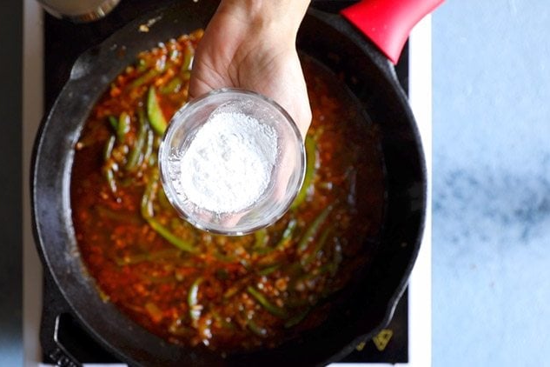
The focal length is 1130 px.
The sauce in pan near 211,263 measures 22cm across.
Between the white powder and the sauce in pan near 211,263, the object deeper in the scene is the sauce in pan.
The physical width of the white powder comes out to 6cm.
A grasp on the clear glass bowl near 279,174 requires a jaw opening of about 9cm.
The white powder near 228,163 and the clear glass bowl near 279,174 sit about 4cm from each other.
